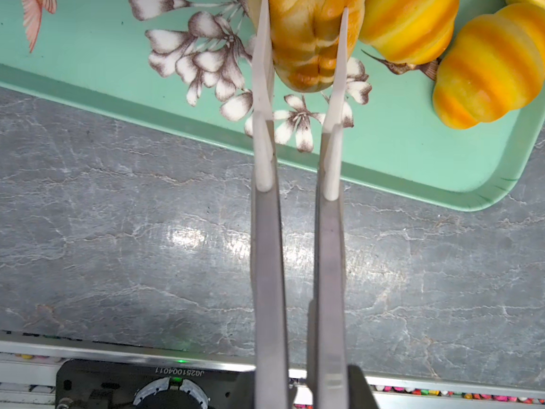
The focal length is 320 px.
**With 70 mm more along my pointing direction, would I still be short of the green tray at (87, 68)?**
Yep.

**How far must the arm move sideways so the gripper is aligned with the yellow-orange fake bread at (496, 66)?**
137 mm right, roughly.

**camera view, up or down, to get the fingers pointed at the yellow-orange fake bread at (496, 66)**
I'd say up.

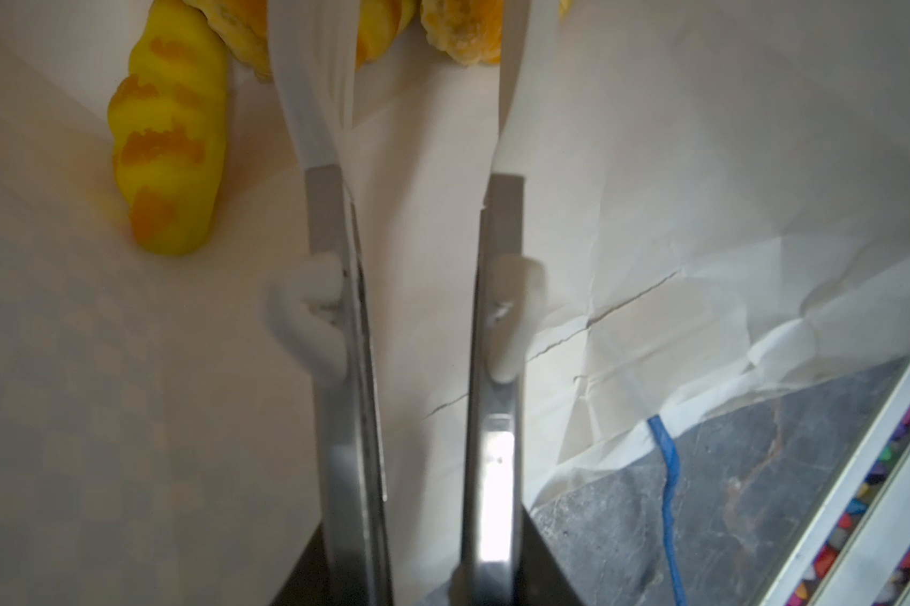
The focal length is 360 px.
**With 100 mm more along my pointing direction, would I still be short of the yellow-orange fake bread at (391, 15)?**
Yep.

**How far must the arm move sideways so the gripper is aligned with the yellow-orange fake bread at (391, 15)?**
11 mm left, roughly.

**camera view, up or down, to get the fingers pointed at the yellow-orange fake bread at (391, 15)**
I'd say up.

